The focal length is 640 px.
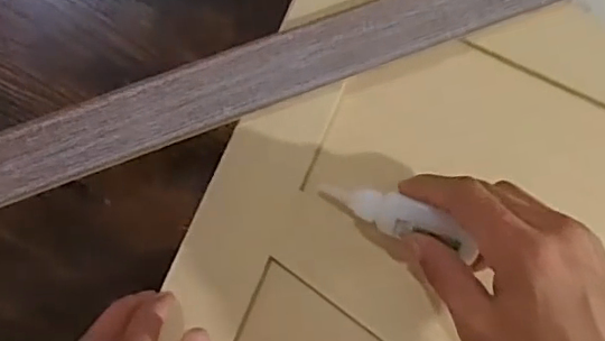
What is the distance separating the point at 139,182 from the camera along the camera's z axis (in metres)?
0.488

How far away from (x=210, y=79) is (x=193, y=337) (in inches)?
5.61

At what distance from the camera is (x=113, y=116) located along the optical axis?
356 mm

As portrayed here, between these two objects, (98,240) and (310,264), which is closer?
(310,264)

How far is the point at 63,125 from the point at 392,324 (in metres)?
0.219

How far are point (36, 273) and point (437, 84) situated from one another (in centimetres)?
32.6

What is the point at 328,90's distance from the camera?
1.225 feet

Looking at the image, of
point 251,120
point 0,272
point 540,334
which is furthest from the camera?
point 0,272

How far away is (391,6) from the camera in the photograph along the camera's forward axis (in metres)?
0.379

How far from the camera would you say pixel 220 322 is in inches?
14.19

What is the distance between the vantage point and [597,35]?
40.4 cm

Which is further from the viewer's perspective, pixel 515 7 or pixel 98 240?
pixel 98 240

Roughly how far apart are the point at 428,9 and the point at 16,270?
35.1 cm

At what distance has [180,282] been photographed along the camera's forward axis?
0.358 metres

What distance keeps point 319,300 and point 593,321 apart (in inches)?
5.65

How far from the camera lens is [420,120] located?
15.28 inches

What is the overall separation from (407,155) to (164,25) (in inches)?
9.02

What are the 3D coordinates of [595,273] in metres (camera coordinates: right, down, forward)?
(0.131, 0.045, 0.299)

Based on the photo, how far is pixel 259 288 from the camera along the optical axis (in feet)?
1.201

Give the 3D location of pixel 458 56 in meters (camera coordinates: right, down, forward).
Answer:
(0.093, -0.069, 0.386)

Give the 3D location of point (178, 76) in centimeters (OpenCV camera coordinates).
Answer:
(-7.2, -5.5, 36.2)

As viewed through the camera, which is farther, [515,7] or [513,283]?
[515,7]

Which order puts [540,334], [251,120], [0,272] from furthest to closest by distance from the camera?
[0,272] → [251,120] → [540,334]
